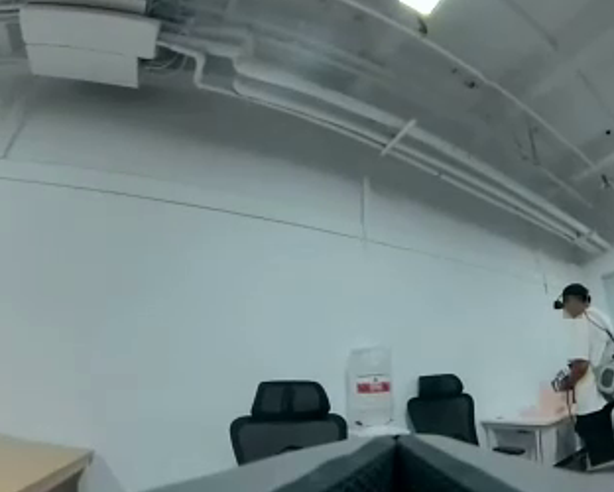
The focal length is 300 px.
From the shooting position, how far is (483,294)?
7.107ft

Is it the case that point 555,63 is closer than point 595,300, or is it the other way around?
point 555,63

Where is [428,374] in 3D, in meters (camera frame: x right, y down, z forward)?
(0.770, 0.849, 1.709)

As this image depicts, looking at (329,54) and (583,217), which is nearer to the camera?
(329,54)

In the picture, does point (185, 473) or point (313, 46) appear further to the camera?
point (313, 46)

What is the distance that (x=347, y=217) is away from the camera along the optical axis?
2013mm

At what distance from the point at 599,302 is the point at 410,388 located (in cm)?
338.1

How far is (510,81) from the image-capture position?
2.14 meters

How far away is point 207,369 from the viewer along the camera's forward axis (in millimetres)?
1386

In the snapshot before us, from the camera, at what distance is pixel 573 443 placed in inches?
69.92

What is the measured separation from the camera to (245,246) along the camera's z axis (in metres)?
1.71

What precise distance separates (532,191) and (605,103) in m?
1.45

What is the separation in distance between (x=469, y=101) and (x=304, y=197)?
6.132ft

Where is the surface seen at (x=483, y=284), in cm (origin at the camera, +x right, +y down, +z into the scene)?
(148.7, 30.1, 221.1)

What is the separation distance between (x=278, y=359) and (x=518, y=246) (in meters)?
2.70

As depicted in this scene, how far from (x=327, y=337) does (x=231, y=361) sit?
0.54 m

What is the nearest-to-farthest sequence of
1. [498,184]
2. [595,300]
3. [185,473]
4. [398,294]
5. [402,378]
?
[185,473], [402,378], [398,294], [498,184], [595,300]

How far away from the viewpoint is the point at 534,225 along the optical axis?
2941 mm

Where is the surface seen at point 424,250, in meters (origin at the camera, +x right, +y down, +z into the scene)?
(0.875, 0.022, 2.128)

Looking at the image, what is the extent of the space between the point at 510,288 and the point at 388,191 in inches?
59.22

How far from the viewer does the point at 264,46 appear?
190.3 cm

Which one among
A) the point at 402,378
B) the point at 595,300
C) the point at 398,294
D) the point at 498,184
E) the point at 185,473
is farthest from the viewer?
the point at 595,300

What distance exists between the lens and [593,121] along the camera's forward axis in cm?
215.0
